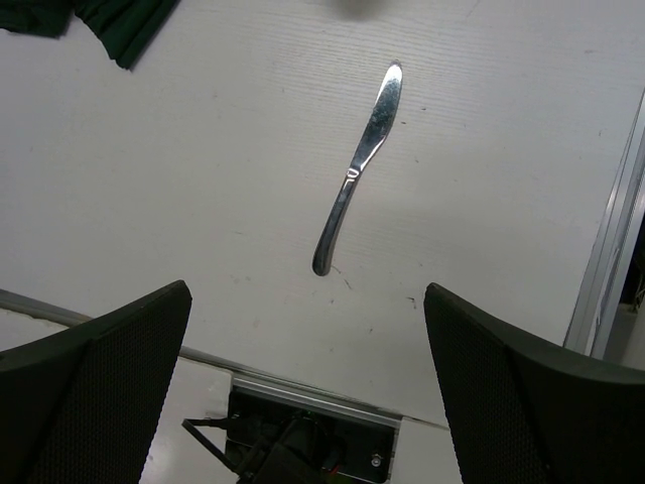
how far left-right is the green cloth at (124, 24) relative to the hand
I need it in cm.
left: 21.2 centimeters
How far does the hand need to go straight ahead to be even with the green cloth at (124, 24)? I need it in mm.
374 millimeters
